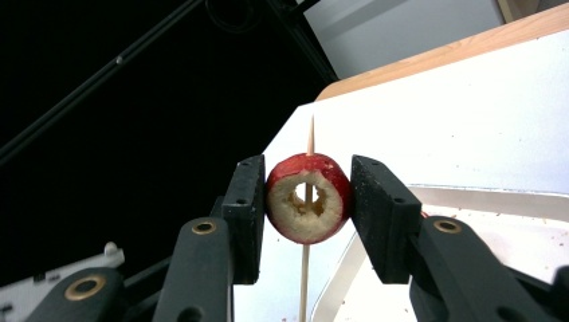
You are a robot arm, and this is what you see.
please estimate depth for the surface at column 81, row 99 983 mm
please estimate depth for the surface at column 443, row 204 229 mm
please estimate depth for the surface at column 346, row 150 386 mm
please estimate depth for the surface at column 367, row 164 91 mm
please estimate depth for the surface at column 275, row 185 85 mm
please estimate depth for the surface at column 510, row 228 187 mm
